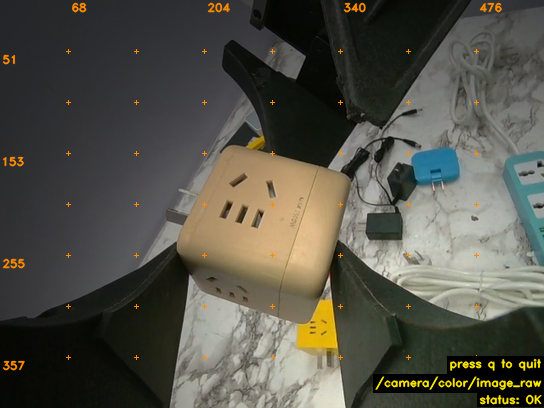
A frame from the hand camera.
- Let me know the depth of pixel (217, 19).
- 76.1 centimeters
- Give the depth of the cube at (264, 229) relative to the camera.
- 12.3 centimeters
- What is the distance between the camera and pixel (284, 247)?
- 11.9 centimeters
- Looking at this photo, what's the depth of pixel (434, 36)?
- 11.0 centimeters
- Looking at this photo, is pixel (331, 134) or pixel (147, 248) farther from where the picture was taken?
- pixel (147, 248)
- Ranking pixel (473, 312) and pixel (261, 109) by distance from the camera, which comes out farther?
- pixel (473, 312)
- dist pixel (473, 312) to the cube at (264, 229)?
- 39.1 centimeters
